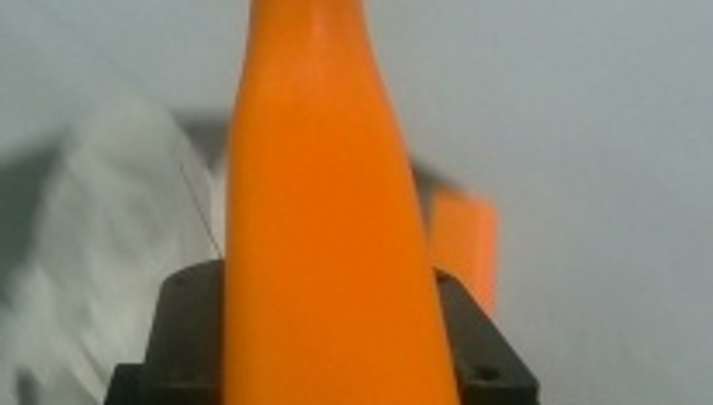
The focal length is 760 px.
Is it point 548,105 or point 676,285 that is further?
point 548,105

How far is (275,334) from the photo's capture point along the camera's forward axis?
77mm

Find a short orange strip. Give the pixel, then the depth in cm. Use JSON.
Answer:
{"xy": [462, 247], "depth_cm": 19.7}

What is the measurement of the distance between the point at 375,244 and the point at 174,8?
0.745 feet

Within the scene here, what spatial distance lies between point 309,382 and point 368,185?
26 millimetres

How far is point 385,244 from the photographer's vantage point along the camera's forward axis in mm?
85

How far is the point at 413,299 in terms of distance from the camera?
82mm

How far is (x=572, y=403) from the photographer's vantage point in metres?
0.172

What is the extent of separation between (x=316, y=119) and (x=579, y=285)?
0.119 m

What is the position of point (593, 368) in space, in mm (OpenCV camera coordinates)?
(53, 38, 178)

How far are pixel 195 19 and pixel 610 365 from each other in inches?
7.37

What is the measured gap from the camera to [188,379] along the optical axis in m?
0.076

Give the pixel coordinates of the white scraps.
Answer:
(60,295)

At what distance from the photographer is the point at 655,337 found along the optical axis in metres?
0.183

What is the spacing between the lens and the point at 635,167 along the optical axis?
218mm

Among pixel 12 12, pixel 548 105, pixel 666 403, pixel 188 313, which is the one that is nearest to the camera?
pixel 188 313

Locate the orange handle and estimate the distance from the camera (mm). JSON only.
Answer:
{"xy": [337, 385], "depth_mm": 73}

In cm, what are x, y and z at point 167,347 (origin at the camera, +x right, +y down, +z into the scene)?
(-2.1, 1.6, 8.2)

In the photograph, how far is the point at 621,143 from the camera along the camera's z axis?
0.224 meters

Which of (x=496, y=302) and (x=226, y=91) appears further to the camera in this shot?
(x=226, y=91)
